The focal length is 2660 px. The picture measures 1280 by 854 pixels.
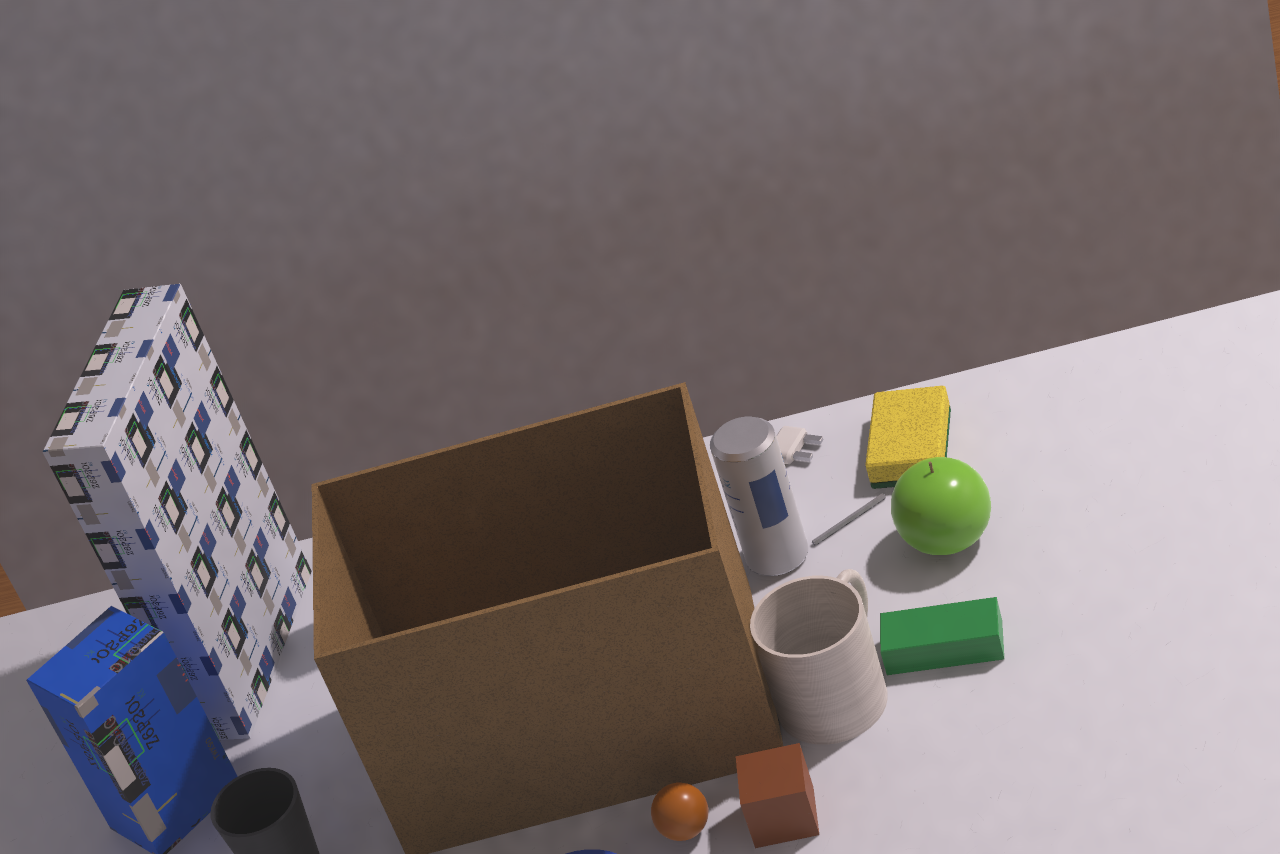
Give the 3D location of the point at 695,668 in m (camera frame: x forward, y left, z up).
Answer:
(1.943, -0.041, -0.177)

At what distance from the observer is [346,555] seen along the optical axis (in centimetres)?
209.1

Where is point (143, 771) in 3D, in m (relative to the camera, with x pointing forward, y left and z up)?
(2.060, 0.385, -0.267)

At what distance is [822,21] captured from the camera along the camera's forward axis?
2.44 metres

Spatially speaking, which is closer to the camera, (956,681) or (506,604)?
(506,604)

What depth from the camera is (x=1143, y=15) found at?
2460 mm

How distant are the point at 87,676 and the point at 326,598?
0.20 m

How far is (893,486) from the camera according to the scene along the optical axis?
7.265 ft

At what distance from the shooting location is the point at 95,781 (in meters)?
2.08

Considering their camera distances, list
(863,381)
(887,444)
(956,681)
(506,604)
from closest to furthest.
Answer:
1. (506,604)
2. (956,681)
3. (887,444)
4. (863,381)

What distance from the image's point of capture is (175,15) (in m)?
2.38

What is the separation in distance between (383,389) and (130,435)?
642 millimetres

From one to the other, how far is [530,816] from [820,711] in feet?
0.77

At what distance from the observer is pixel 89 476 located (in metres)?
2.01

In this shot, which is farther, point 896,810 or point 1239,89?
point 1239,89

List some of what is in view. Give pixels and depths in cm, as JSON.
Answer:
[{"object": "ball", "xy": [679, 811], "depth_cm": 194.7}]

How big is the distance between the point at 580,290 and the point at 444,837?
2.410 feet

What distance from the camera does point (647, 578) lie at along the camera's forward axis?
1.89 meters
